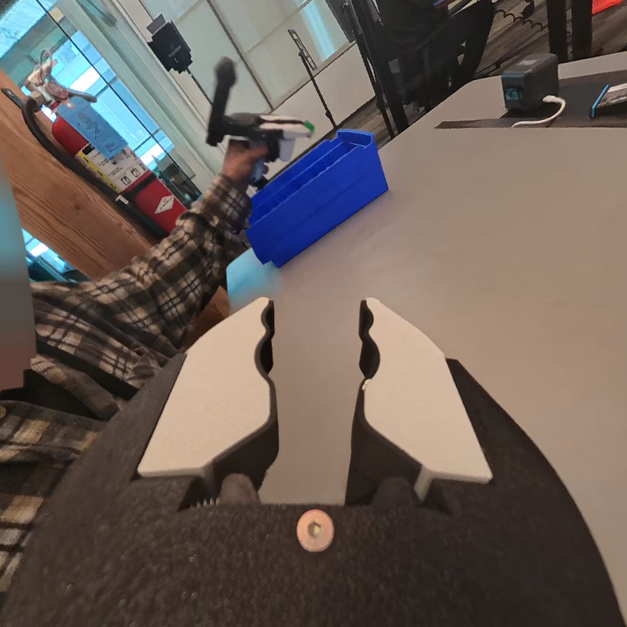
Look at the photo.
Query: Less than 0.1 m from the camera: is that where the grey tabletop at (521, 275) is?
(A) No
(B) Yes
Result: A
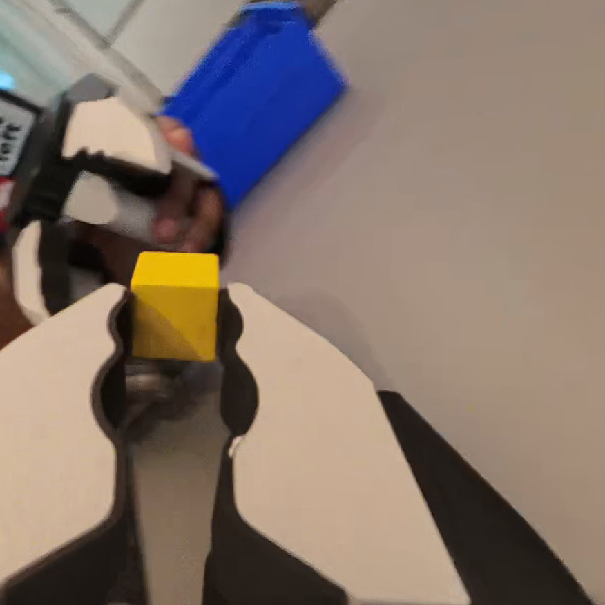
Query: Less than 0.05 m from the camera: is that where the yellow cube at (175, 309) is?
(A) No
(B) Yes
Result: A
